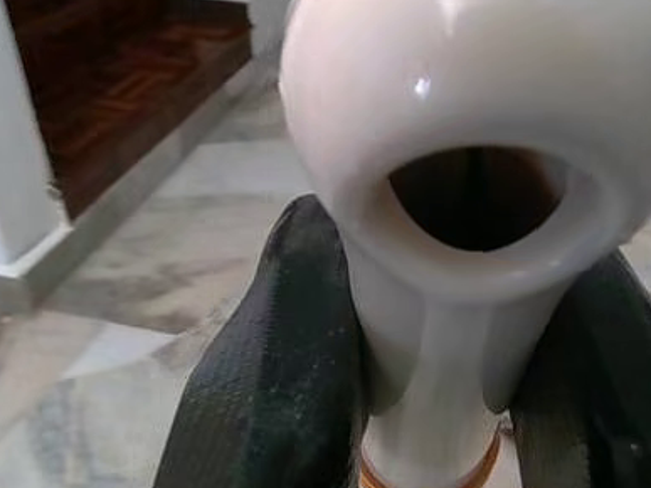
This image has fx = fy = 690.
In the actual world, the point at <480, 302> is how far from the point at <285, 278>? 2.1 centimeters
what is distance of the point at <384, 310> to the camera 6.6 centimeters
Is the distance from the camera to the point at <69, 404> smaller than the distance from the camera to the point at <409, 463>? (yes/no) No
